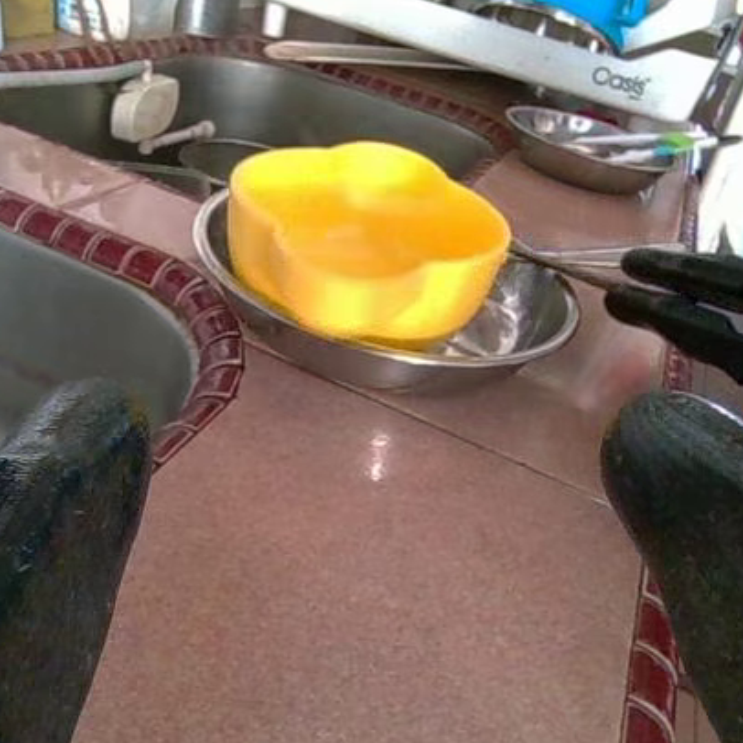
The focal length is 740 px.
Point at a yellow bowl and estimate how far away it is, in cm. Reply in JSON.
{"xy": [357, 236], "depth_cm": 31.8}
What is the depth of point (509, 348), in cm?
32.8
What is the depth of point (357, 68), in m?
0.758
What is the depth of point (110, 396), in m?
0.097
